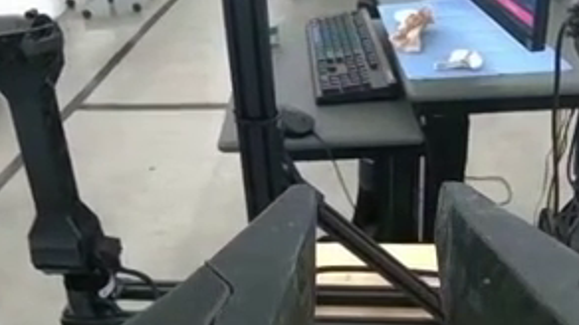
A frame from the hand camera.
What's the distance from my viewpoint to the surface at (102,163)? 289.0 centimetres
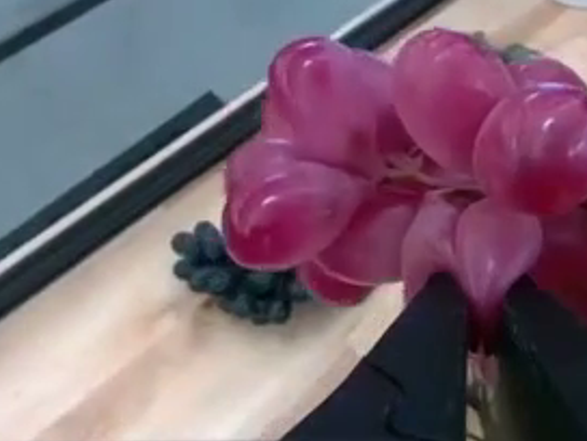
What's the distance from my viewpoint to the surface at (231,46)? 189.9 centimetres
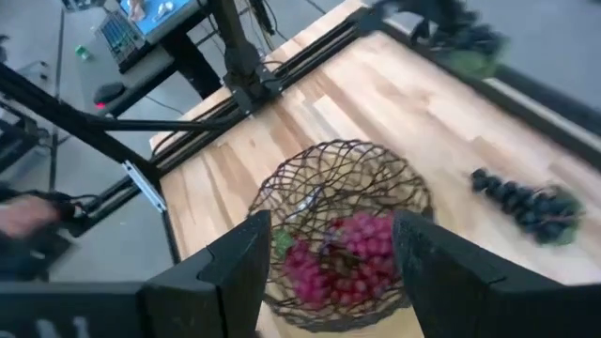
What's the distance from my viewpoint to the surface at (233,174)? 74.7 centimetres
